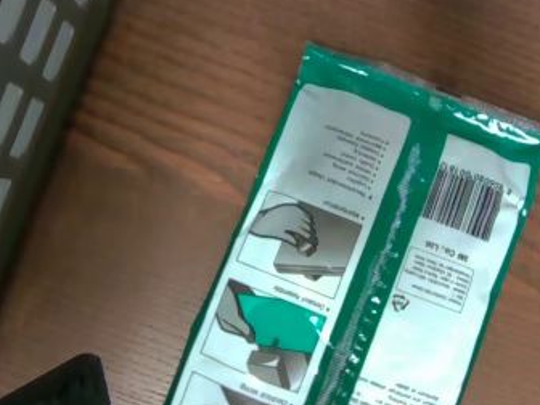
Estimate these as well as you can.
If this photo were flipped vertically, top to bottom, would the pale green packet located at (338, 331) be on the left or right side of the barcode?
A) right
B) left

B

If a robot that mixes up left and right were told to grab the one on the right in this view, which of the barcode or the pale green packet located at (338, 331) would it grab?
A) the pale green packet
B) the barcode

A

